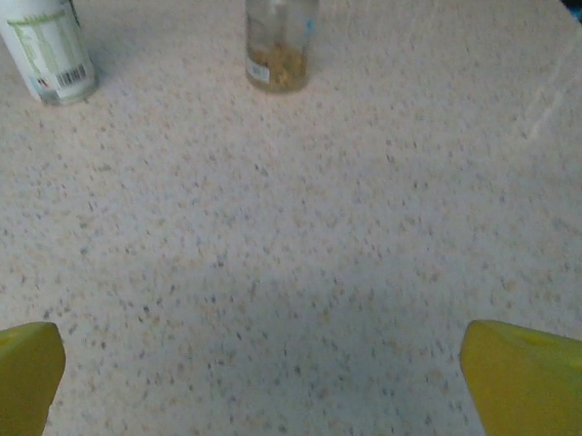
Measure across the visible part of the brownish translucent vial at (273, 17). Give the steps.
Actual span ≈ 4.8 cm
Endpoints: (246, 17), (316, 17)
Span in pixels = 316 − 246 = 70 px
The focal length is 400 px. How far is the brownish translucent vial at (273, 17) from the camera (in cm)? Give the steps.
Distance = focal length × actual span ÷ span in pixels = 400 × 4.8 ÷ 70 = 27.4 cm
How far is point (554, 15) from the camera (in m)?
0.395
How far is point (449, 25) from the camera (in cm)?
38.0
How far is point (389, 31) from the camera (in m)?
0.370
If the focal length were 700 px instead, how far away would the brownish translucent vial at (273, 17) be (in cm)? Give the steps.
Distance = focal length × actual span ÷ span in pixels = 700 × 4.8 ÷ 70 = 48.0 cm
